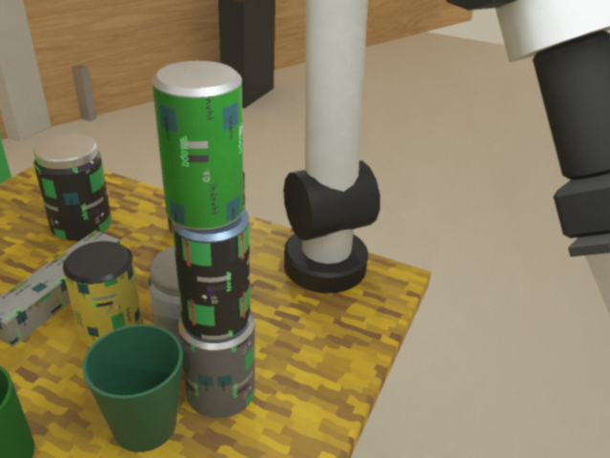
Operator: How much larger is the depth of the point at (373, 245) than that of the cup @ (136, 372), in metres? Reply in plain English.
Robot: Around 1.705 m deeper.
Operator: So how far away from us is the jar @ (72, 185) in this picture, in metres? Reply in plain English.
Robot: 0.776 m.
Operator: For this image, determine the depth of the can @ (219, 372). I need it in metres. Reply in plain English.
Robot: 0.552 m.
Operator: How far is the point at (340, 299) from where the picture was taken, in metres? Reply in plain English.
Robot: I'd estimate 0.758 m.
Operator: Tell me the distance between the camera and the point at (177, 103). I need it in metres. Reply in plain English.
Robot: Somewhere near 0.405 m.
